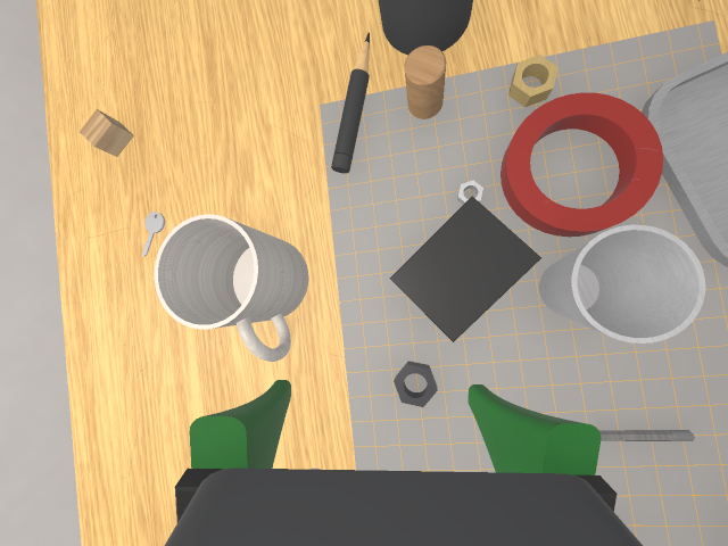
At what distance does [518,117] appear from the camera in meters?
0.30

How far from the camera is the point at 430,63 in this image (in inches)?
10.39

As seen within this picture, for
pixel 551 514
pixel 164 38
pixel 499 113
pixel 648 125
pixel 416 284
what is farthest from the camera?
pixel 164 38

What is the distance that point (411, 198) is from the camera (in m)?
0.32

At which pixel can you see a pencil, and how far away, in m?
[646, 436], 0.261 m

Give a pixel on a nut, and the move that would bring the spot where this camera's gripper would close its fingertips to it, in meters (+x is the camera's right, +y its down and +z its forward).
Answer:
[411, 395], offset (0.034, 0.061, 0.167)

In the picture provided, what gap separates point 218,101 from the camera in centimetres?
36.0

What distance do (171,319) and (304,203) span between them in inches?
7.20

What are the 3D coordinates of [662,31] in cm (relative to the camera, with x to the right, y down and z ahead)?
(25.1, -20.3, 28.7)

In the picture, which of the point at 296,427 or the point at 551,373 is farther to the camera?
the point at 296,427

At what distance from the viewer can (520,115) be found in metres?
0.30

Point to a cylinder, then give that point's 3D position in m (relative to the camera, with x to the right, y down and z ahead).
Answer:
(425, 81), at (0.048, -0.148, 0.263)

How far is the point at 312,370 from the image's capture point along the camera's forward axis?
32.1 centimetres

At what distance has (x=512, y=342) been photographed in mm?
290

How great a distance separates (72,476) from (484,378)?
1.732 ft

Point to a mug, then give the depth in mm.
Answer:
(223, 275), 322 mm

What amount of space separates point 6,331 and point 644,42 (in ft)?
2.35

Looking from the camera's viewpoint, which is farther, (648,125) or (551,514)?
(648,125)

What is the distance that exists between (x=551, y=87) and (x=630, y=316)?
0.19m

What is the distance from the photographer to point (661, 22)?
11.33 inches

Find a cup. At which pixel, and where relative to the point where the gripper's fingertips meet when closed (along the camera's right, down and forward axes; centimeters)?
(628,284), offset (18.3, -3.5, 12.1)

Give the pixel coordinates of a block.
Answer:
(464,269)

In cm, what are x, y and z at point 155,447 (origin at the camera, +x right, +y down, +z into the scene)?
(-21.1, 17.6, 34.5)
